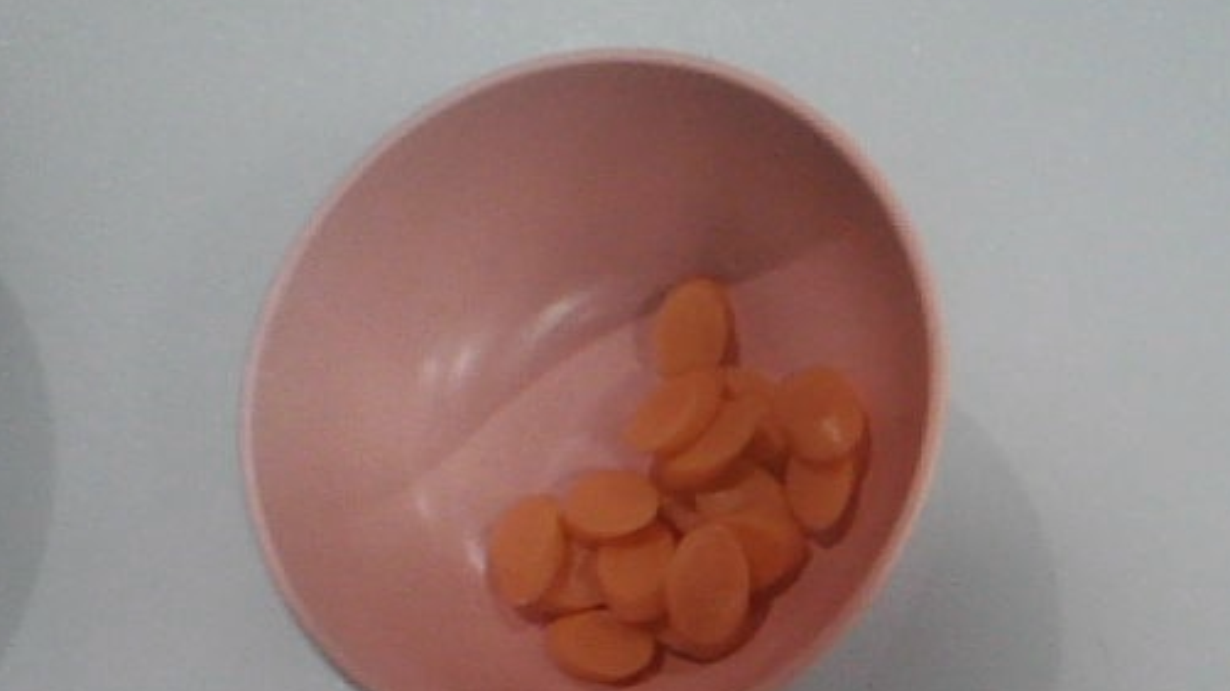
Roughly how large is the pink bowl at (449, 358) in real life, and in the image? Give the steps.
Physical size ~ 14.2 cm
Edges: (355, 679), (832, 130)
Apparent size = sqrt((832 - 355)**2 + (679 - 130)**2) = 727 px
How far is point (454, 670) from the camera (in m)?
0.25
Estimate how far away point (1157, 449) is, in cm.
26.0
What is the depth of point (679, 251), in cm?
27.4
